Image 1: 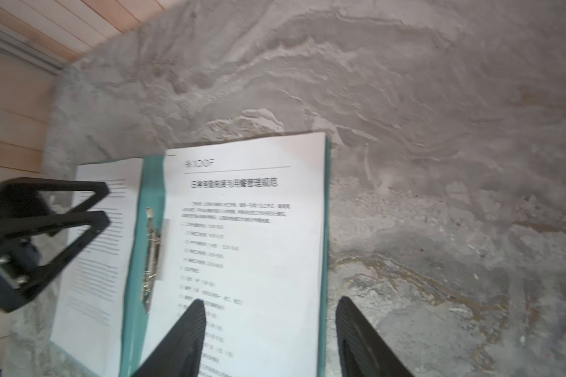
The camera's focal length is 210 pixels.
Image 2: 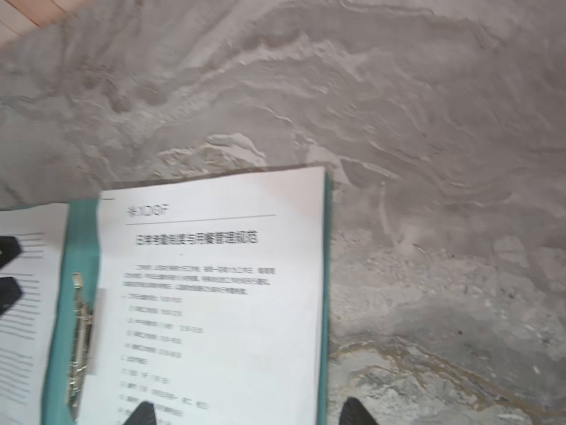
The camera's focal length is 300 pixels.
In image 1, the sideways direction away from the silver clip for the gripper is right.
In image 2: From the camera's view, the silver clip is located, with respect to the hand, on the left.
